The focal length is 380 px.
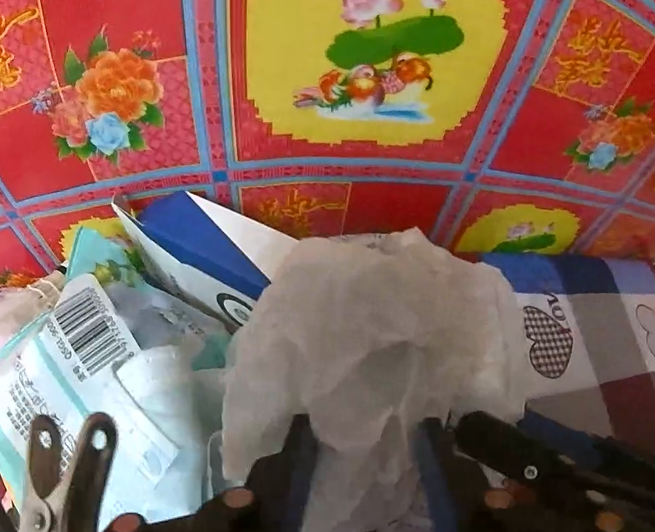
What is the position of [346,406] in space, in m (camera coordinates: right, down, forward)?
(0.005, 0.043, 0.109)

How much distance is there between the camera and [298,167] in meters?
0.20

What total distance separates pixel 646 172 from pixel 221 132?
29.5cm

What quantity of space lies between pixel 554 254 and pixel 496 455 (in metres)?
0.23

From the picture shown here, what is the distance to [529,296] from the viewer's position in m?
0.26

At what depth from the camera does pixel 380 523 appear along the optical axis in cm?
10.5

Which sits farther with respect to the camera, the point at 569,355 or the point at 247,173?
the point at 569,355

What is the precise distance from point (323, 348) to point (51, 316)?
128 millimetres

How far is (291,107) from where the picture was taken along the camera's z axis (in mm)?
172

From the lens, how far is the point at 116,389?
12.9 centimetres

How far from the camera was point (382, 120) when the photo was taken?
7.20 inches

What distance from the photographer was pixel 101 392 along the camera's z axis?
0.472 ft

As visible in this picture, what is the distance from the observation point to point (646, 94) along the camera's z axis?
0.15 meters

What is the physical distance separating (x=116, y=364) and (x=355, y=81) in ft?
0.55

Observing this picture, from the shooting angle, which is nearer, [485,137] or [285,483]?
[285,483]

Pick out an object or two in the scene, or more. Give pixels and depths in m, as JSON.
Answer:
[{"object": "crumpled white plastic bag", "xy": [379, 341], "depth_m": 0.116}, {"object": "red floral cloth", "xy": [379, 53], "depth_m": 0.151}, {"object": "barcode", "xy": [91, 328], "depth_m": 0.146}, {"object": "checked heart-print cloth", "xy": [625, 353], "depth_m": 0.234}]

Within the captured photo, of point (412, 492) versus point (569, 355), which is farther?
point (569, 355)

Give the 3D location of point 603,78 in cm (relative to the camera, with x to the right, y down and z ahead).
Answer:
(14.8, -11.5, 15.0)
